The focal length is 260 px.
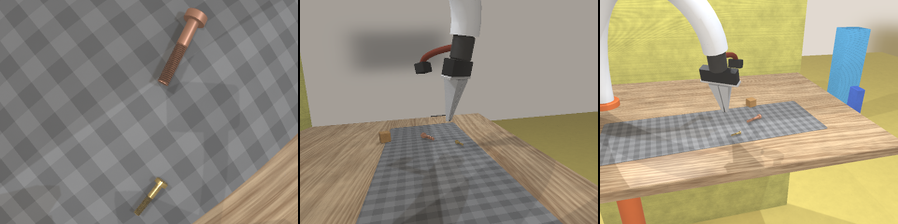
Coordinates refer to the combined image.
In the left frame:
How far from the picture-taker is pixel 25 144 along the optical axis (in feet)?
0.537

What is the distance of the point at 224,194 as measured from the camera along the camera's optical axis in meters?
0.186

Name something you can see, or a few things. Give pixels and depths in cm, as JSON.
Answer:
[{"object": "bolt", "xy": [151, 195], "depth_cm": 17.1}]

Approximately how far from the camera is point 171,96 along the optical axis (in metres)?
0.177

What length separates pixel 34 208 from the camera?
166 mm

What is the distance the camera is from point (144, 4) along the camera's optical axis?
0.172 metres

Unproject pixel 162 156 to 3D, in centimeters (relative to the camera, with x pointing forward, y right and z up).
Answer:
(17.8, 1.0, -3.1)

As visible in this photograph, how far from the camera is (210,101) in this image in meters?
0.181

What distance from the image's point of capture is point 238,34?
18.2cm

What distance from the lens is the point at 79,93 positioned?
0.551 ft

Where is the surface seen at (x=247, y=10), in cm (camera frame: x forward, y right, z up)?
(18.3, 7.8, 7.9)

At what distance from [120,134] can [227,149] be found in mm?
79
